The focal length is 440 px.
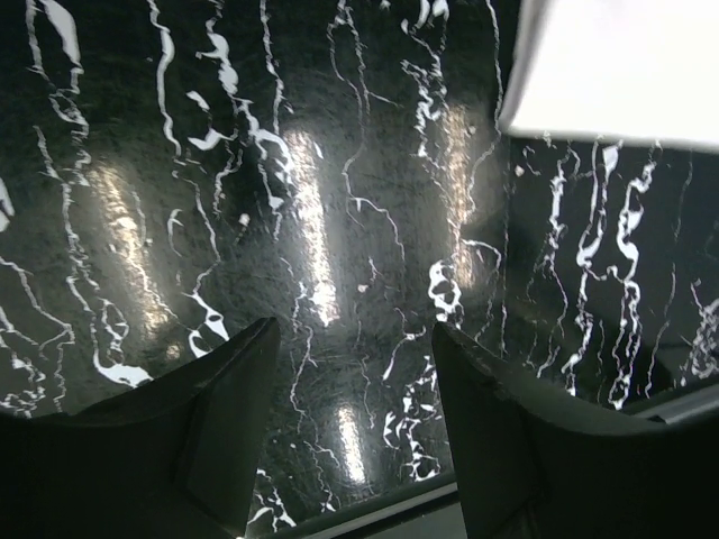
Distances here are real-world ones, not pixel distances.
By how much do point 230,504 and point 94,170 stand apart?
0.198 metres

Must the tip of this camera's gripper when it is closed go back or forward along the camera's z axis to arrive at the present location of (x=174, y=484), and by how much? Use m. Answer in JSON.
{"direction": "back", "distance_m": 0.078}

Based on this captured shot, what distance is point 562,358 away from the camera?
385 mm

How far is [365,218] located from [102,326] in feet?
0.559

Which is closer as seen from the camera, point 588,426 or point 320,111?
point 588,426

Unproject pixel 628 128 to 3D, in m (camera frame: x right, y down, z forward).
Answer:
(0.193, -0.105, 0.313)

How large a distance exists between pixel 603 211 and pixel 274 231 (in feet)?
0.837

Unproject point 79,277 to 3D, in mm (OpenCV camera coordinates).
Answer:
(-157, 2, 242)

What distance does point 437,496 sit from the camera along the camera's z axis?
402mm

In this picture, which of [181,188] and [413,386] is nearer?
[181,188]

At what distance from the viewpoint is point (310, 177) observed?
0.861 ft

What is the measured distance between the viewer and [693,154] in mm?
349

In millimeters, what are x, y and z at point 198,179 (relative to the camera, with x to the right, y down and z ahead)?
(-91, -53, 243)

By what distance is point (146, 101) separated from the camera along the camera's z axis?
223 millimetres

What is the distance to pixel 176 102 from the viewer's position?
0.746 ft

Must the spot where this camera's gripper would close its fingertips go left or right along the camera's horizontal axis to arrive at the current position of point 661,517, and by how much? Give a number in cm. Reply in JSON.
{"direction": "right", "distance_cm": 3.2}

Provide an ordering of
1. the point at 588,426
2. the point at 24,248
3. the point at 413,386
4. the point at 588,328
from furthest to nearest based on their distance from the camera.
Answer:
1. the point at 588,328
2. the point at 413,386
3. the point at 24,248
4. the point at 588,426

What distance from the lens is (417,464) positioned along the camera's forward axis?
1.232 feet

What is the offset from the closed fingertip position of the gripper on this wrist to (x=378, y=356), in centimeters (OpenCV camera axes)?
(1.4, 4.2, 17.3)

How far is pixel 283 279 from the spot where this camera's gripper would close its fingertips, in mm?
139

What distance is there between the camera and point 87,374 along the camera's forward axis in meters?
0.262

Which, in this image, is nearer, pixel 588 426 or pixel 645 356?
pixel 588 426

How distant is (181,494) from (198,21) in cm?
22.5

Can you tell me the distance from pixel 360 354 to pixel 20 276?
0.209 meters

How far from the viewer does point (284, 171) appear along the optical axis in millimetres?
256

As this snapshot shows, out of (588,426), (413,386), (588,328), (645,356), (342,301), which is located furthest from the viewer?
(645,356)

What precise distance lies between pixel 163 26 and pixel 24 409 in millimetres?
232
